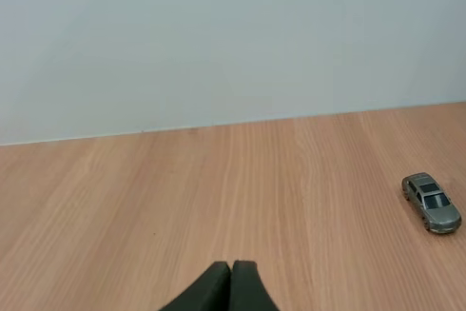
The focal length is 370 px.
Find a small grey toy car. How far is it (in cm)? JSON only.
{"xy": [441, 219], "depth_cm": 28.7}
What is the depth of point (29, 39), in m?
0.419
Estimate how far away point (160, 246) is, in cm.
31.2
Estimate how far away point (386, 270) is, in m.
0.269
